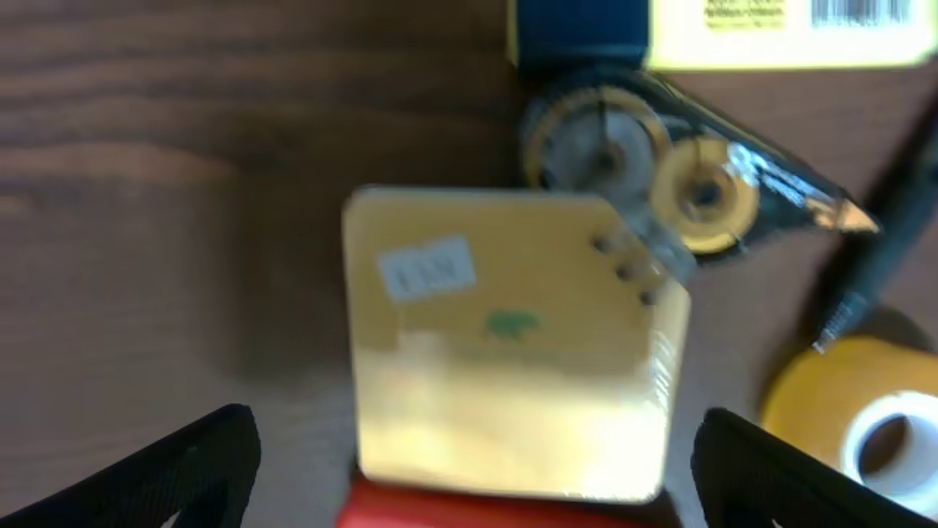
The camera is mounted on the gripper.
(1) how much further does the gripper need to advance to be level with the tape roll at (844,390)
[1] 2.0 inches
[2] 1.0 inches
Solution: [2] 1.0 inches
(2) Does reaching the tape roll at (844,390) mean moving the hand left or right?
[1] right
[2] left
Solution: [1] right
